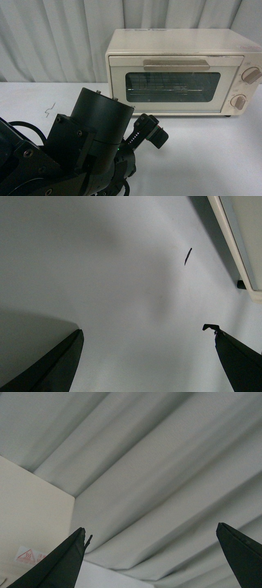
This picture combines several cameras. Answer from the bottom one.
the red warning label seen at x=30, y=555 lateral displacement ... 0.141 m left
the red warning label seen at x=30, y=555 up/down from approach axis (gripper frame) ... 0.111 m down
